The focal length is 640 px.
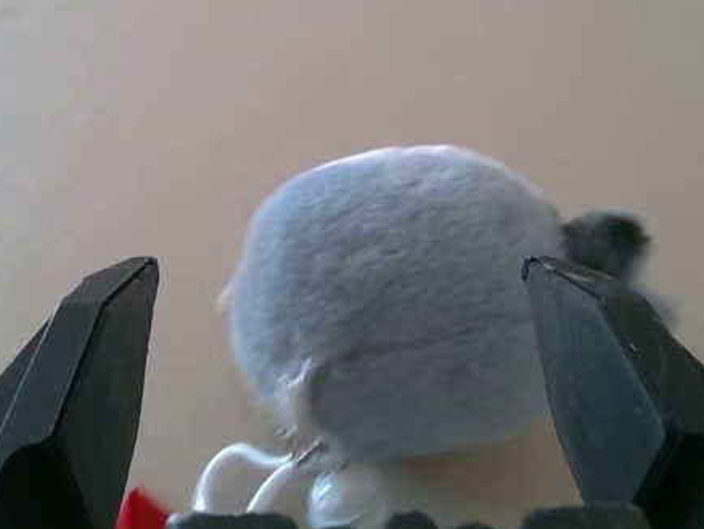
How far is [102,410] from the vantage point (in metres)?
0.087

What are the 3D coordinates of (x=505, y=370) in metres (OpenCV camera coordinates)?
(0.032, 0.022, 0.138)

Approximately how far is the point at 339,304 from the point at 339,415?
0.026 meters

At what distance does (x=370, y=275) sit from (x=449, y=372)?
0.027 m

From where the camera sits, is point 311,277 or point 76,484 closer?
point 76,484

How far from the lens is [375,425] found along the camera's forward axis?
144mm

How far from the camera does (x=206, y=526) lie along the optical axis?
6.1 centimetres

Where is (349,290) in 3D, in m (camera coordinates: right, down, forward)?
(-0.001, 0.005, 0.135)

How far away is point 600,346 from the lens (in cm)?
9.4

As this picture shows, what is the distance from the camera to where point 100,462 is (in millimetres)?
85

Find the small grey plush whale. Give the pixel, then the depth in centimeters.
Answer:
(405,298), 13.4 centimeters

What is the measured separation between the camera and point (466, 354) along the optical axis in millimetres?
137

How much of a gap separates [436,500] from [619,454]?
0.341 feet

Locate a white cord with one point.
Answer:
(209, 479)

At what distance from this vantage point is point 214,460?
19.0 cm

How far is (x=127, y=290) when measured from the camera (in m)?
0.102

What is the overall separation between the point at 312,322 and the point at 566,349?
0.176 feet

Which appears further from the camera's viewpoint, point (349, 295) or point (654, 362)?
point (349, 295)

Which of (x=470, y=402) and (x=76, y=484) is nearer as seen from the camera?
(x=76, y=484)
